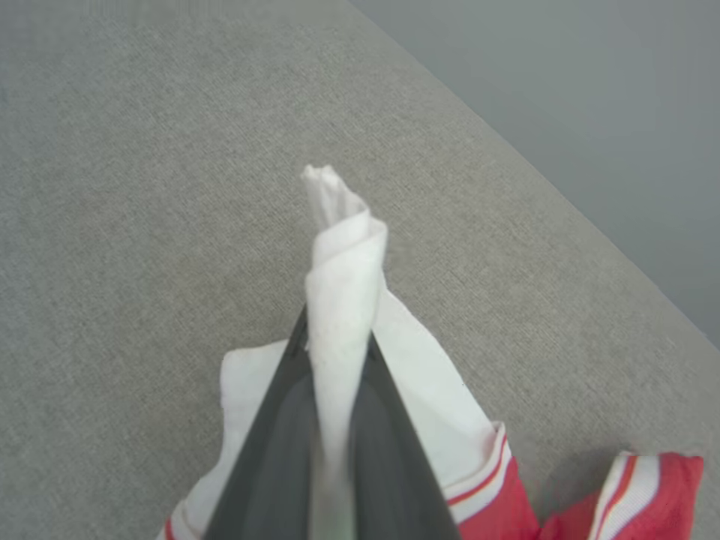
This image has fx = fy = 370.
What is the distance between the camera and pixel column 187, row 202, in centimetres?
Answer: 19.2 cm
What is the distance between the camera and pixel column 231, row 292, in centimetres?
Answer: 18.1 cm
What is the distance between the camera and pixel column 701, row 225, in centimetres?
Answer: 40.3 cm
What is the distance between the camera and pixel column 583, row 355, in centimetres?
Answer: 22.1 cm
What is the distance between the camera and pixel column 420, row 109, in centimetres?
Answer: 25.9 cm
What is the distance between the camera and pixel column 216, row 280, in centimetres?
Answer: 18.2 cm
